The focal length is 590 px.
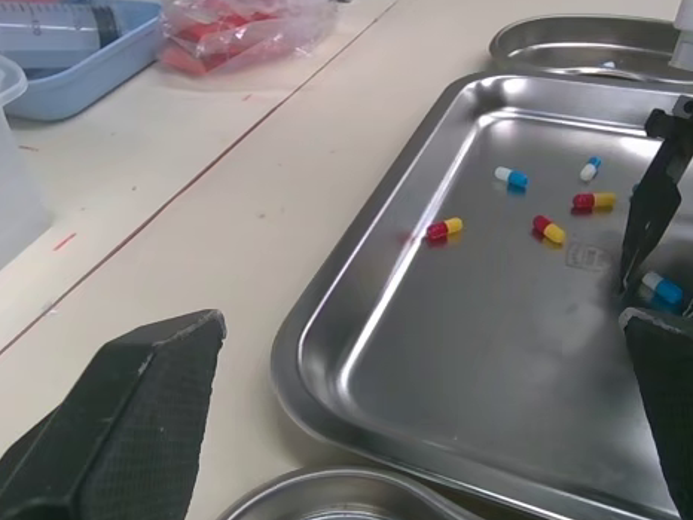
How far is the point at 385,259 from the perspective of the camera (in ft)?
0.939

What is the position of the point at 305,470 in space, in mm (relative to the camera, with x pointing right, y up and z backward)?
(-14, -71, -196)

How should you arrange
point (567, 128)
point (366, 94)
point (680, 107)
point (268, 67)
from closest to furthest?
point (680, 107) < point (567, 128) < point (366, 94) < point (268, 67)

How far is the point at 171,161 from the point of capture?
0.384m

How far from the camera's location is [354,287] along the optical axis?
264mm

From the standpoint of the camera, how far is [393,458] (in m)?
0.191

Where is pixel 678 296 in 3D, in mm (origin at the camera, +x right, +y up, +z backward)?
(148, -16, -253)

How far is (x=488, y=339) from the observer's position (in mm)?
250

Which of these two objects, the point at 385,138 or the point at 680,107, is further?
the point at 385,138

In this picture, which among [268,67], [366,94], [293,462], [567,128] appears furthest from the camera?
[268,67]

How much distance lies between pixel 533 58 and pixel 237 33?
229 millimetres

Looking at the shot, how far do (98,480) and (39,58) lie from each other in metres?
0.476

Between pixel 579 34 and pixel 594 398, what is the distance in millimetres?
348

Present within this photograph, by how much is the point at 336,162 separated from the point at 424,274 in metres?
0.112

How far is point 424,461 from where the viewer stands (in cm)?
19.1

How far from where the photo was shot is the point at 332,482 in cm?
19.5

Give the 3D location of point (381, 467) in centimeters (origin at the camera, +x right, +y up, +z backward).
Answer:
(1.2, -6.9, -19.2)

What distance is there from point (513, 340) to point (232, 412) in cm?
12.1

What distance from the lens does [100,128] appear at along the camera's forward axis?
1.404ft

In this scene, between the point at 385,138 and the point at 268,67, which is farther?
the point at 268,67

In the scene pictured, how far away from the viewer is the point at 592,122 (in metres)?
0.373

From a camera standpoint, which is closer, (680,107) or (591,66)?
(680,107)

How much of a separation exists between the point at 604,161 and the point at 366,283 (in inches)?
6.88
